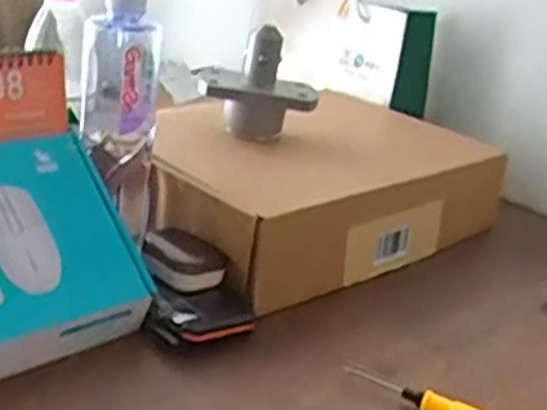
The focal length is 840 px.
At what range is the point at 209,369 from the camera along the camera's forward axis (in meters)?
0.613

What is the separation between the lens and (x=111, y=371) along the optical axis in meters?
0.589

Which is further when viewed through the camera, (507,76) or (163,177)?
(507,76)

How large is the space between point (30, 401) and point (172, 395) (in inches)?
3.73

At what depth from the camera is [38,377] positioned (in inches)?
22.32

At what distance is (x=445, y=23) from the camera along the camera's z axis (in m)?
1.058

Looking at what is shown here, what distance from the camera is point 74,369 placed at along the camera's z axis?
584 mm

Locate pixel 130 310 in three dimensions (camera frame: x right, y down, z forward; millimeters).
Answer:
(-103, 76, 600)

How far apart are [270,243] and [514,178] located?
698 millimetres

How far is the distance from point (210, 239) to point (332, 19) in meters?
0.511

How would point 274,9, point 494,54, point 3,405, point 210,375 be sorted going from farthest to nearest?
1. point 274,9
2. point 494,54
3. point 210,375
4. point 3,405

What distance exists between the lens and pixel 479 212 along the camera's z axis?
34.53 inches

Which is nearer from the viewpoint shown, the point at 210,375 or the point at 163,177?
the point at 210,375

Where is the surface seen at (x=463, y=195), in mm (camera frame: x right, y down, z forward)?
(188, -10, 845)

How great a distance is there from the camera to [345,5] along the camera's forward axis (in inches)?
42.26

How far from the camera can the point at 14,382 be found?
1.835 feet

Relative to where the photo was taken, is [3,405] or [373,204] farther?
[373,204]

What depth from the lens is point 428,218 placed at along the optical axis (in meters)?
0.827

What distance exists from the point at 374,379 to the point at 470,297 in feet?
0.663

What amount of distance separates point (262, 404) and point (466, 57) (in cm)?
64.6

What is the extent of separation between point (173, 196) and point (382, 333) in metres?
0.208

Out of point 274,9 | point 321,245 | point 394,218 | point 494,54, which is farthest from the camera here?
point 274,9

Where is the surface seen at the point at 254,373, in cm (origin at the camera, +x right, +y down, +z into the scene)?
(-1.4, 12.4, 62.0)
